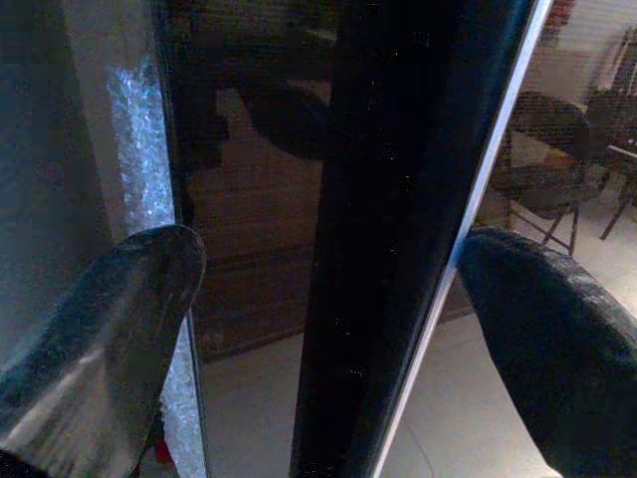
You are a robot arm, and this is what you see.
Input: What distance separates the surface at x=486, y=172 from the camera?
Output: 9.0 centimeters
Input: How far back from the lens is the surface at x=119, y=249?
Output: 7.6 centimeters
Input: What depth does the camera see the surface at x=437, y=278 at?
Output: 10.5 centimeters
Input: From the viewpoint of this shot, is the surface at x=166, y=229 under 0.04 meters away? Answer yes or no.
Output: no
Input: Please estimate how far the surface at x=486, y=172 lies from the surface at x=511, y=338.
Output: 3.6 centimeters
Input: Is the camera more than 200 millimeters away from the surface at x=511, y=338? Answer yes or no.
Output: no
